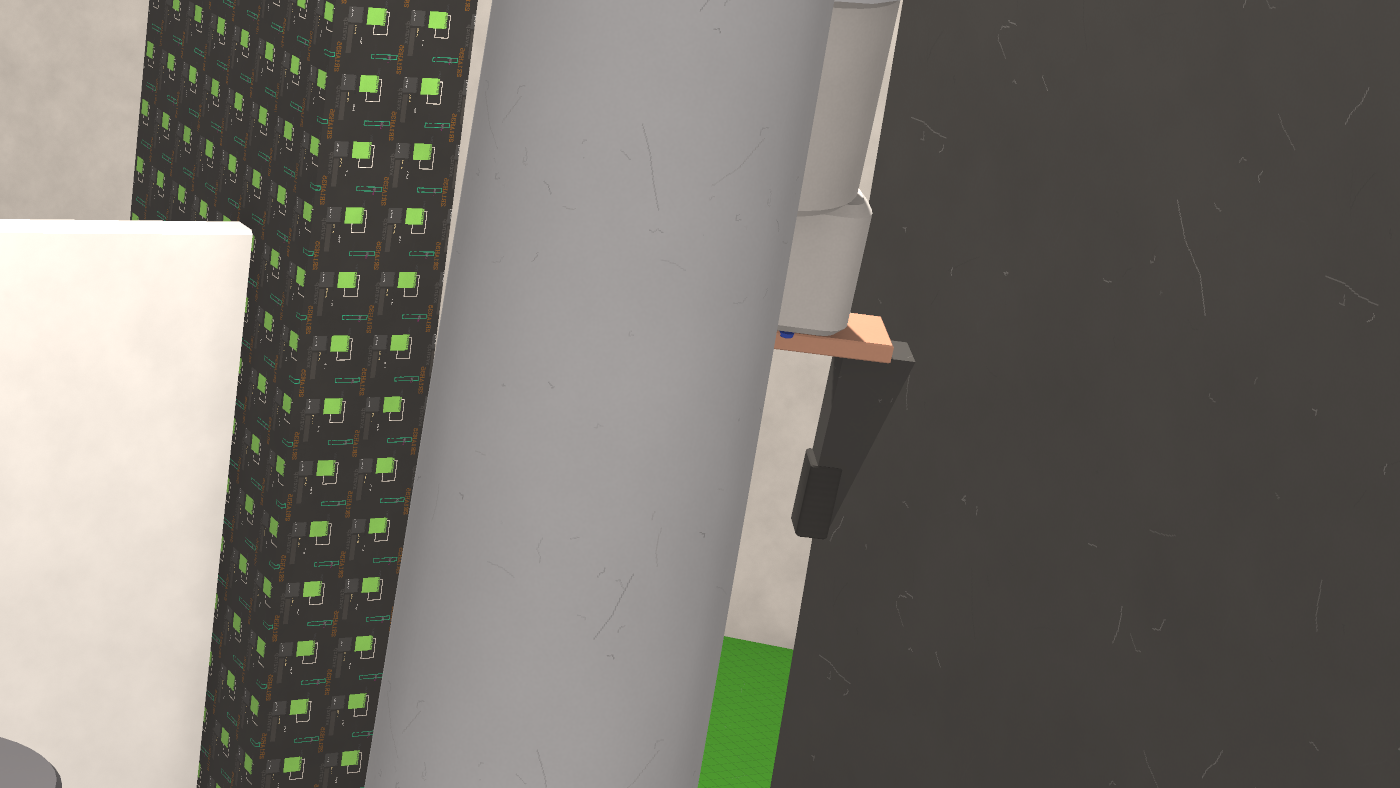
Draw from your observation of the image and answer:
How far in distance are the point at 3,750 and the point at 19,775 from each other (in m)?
0.02

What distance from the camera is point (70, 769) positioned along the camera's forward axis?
8.268 ft

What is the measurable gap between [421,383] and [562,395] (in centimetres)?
194.7

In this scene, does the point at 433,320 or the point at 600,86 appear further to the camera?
the point at 433,320

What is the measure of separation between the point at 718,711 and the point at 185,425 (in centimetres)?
130.1

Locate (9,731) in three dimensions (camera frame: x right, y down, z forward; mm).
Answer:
(-664, 325, 2473)

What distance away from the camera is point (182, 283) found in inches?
95.32

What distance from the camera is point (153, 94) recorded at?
265.4cm

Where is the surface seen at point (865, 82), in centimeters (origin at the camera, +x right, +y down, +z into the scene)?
(4.7, -8.9, 73.3)

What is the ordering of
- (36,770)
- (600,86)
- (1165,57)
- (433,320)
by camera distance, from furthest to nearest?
(433,320), (1165,57), (36,770), (600,86)

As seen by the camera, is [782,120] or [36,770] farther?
[36,770]

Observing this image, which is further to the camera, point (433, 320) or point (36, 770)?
point (433, 320)

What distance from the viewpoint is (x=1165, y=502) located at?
3.288ft

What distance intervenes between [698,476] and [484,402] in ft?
0.15

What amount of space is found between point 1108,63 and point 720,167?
1.795 feet

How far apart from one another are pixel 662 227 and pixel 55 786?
1.559 ft

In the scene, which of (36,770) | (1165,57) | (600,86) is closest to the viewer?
(600,86)

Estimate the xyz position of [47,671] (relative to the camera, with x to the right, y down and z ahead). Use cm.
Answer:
(-62.8, 26.7, 247.4)

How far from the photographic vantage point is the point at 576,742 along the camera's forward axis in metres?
0.51

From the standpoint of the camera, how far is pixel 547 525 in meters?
0.51

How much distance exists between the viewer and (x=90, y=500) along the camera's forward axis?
2.44m

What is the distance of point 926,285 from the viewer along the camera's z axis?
1127mm

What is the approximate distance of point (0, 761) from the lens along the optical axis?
0.91 m
